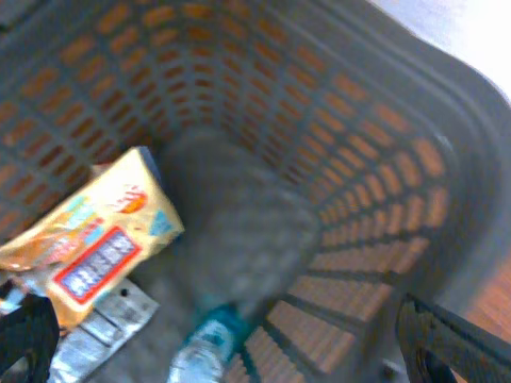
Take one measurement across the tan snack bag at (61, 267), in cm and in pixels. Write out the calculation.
Actual size ≈ 18.5 cm
Opposite edges: (3, 312), (161, 191)
Apparent size = √((161 - 3)² + (312 - 191)²) = 199 px
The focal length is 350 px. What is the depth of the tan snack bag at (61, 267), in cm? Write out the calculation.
Depth = focal length × actual size / apparent size = 350 × 18.5 / 199 = 32.5 cm
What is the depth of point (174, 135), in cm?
43.6
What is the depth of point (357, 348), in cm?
18.7
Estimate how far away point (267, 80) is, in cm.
30.0
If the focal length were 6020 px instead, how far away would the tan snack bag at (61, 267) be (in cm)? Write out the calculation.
Depth = focal length × actual size / apparent size = 6020 × 18.5 / 199 = 559.6 cm
